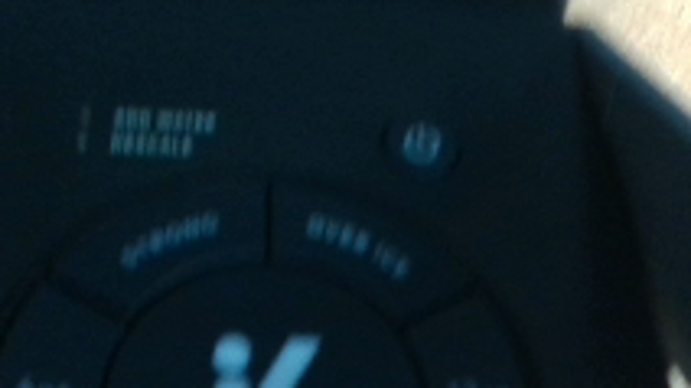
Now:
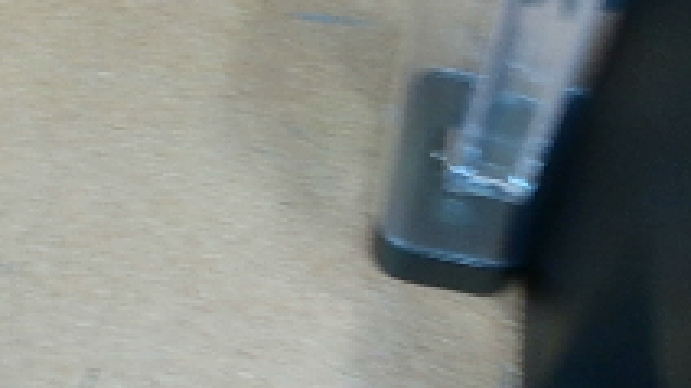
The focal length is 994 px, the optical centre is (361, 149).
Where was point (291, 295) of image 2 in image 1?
out of view
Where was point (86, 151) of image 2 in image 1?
out of view
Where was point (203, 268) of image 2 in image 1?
out of view
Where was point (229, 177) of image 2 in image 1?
out of view
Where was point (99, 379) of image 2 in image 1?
out of view
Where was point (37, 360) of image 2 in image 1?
out of view
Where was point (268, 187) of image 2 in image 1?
out of view
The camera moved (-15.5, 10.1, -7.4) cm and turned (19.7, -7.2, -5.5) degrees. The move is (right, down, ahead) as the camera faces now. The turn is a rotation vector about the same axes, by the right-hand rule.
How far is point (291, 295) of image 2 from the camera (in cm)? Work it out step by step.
Match in image 1: out of view, so can't triangulate
Depth by eye ≈ 48.7 cm
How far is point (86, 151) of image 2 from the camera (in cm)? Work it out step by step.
Match in image 1: out of view, so can't triangulate
Depth by eye ≈ 52.7 cm
